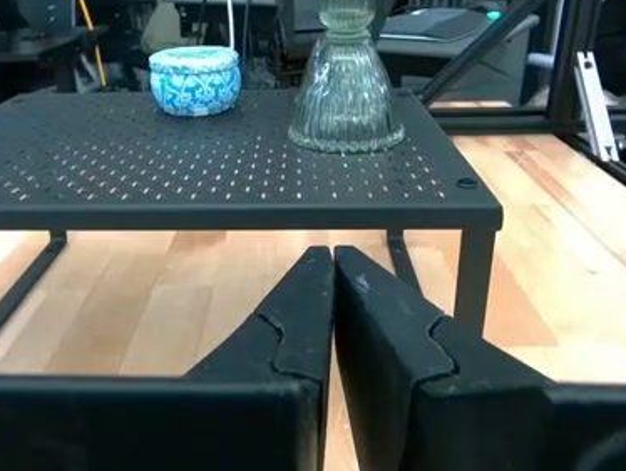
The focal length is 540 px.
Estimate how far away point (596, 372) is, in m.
0.335
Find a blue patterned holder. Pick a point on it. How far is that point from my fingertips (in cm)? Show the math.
Where the fingertips would meet: pixel (327, 270), depth ≈ 11.0 cm
Blue patterned holder: pixel (193, 69), depth ≈ 37.0 cm
Ahead = object depth - fingertip depth = 37.0 - 11.0 = 26.0 cm
Right of the fingertips ≈ -6.7 cm
Down from the fingertips ≈ -9.1 cm
Straight-line distance = √(ahead² + right² + down²) = √(26.0² + (-6.7)² + (-9.1)²) = 28.3 cm
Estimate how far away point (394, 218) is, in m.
0.244
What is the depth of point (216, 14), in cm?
138.3
